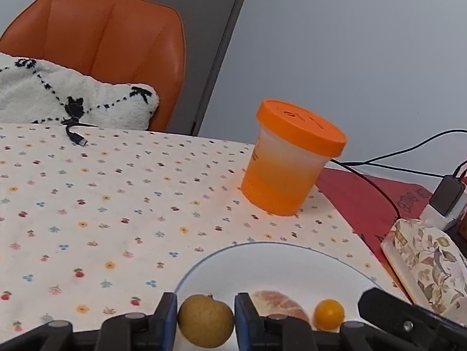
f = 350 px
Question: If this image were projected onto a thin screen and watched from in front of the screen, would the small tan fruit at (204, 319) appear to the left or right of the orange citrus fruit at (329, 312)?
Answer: left

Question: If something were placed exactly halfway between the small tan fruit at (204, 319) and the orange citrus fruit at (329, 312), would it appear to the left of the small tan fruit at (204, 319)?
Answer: no

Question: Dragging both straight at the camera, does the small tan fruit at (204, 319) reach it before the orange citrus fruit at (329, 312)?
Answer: yes

